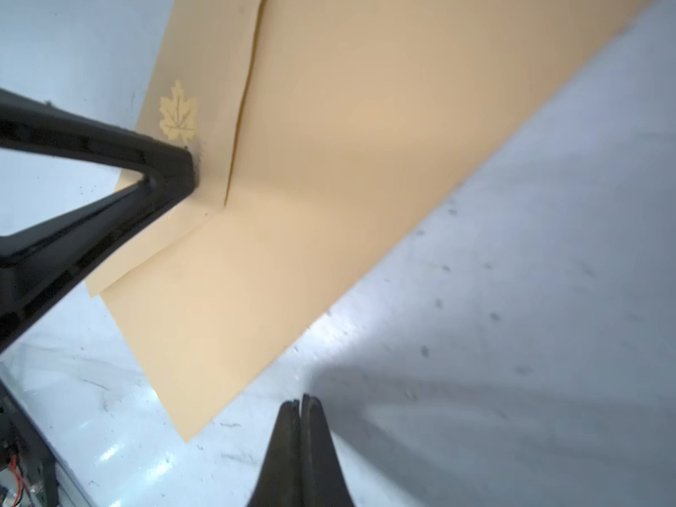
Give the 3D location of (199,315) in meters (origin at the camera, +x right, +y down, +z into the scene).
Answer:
(-0.060, 0.025, 0.116)

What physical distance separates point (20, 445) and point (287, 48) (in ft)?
1.375

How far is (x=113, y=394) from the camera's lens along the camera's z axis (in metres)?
0.165

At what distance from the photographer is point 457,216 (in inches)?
2.85

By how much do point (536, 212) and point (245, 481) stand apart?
0.143 metres

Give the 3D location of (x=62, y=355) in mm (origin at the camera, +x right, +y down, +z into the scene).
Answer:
(-213, 74, 194)

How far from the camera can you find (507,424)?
0.246 ft

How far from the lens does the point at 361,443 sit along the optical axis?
0.307ft

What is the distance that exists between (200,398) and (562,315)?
136mm

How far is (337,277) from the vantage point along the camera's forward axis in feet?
0.289

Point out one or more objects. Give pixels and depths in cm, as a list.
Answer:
- envelope (344,153): 8.1 cm

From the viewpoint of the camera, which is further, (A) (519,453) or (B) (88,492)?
(B) (88,492)

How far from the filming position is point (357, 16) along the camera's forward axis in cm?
7.4

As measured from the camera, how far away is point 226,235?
10.3cm

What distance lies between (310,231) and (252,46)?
0.190 ft

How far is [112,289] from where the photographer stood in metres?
0.147

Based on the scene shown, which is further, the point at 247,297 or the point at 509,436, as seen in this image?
the point at 247,297

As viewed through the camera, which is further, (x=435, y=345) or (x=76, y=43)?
(x=76, y=43)
